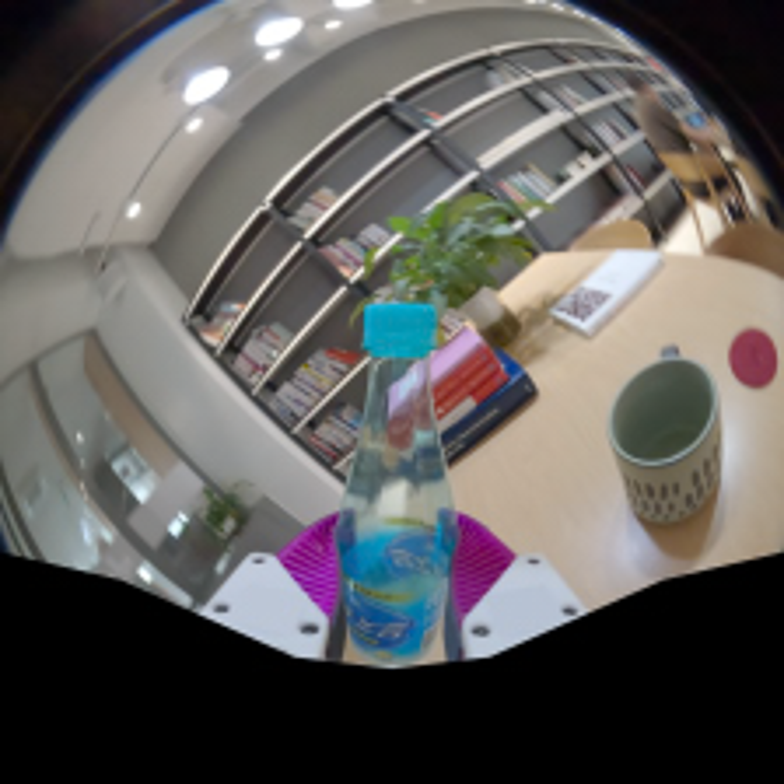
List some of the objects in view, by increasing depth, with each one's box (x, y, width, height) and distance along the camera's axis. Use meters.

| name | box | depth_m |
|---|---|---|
| dark blue book | [441, 350, 98, 112] | 0.420 |
| white QR code card | [550, 248, 112, 88] | 0.425 |
| red book | [434, 346, 66, 60] | 0.427 |
| red book | [434, 364, 74, 56] | 0.431 |
| red book | [438, 368, 70, 62] | 0.447 |
| red book | [430, 329, 60, 63] | 0.468 |
| green potted plant | [354, 192, 178, 154] | 0.520 |
| wooden chair | [570, 220, 84, 32] | 0.632 |
| green potted plant | [200, 483, 48, 59] | 2.081 |

